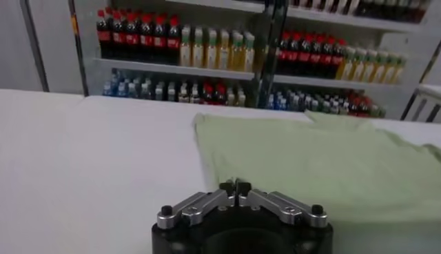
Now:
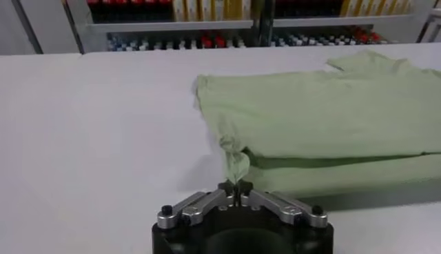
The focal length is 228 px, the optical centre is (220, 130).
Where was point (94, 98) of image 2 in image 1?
[88, 149]
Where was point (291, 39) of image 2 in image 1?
[288, 94]
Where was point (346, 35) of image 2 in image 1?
[341, 95]
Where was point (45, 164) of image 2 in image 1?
[18, 232]
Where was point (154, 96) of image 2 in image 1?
[150, 154]
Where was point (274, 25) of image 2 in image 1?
[274, 80]
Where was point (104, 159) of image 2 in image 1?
[87, 231]
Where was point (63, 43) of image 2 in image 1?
[68, 69]
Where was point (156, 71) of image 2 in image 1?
[156, 124]
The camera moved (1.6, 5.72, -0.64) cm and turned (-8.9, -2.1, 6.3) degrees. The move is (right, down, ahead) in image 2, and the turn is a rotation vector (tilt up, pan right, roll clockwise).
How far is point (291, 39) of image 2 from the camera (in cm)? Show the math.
Match in image 1: (288, 94)
Lens distortion: small
With the camera's turn undone = (288, 94) rotated by (8.9, 2.1, -6.3) degrees = (294, 48)
Disparity in y = 48 - 39 = 9 px, too small to triangulate
Estimated depth: about 144.9 cm
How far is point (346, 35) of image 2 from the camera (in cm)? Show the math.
Match in image 1: (341, 95)
Lens distortion: small
With the camera's turn undone = (341, 95) rotated by (8.9, 2.1, -6.3) degrees = (350, 42)
Disparity in y = 42 - 35 = 7 px, too small to triangulate
Estimated depth: about 152.1 cm
